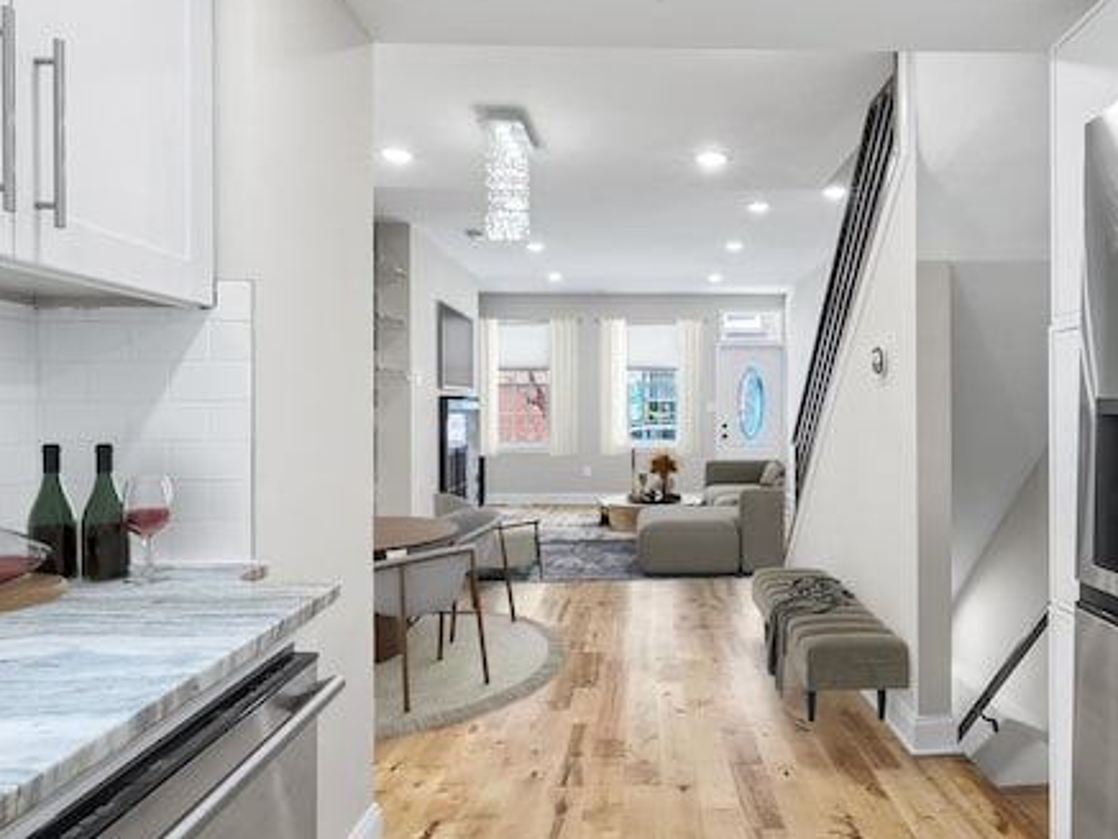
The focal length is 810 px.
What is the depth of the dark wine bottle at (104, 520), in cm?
154.5
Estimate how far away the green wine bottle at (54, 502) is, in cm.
151.9
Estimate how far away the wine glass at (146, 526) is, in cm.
155.8
